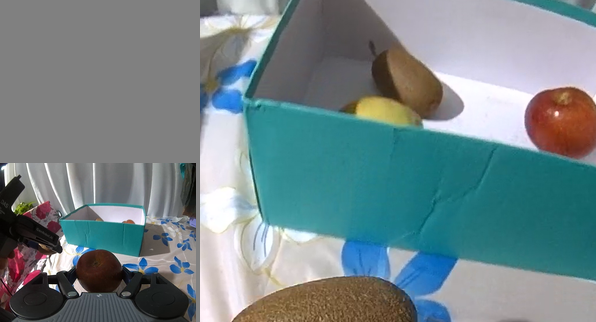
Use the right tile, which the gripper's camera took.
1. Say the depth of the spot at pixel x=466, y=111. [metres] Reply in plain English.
Seen from the camera, the spot at pixel x=466, y=111 lies at a depth of 0.394 metres.
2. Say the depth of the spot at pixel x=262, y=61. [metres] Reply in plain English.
Seen from the camera, the spot at pixel x=262, y=61 lies at a depth of 0.235 metres.
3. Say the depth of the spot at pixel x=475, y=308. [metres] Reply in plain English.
Seen from the camera, the spot at pixel x=475, y=308 lies at a depth of 0.267 metres.
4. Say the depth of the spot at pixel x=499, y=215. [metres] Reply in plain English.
Seen from the camera, the spot at pixel x=499, y=215 lies at a depth of 0.247 metres.
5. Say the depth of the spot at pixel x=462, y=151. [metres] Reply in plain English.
Seen from the camera, the spot at pixel x=462, y=151 lies at a depth of 0.213 metres.
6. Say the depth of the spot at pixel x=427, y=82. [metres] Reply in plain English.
Seen from the camera, the spot at pixel x=427, y=82 lies at a depth of 0.363 metres.
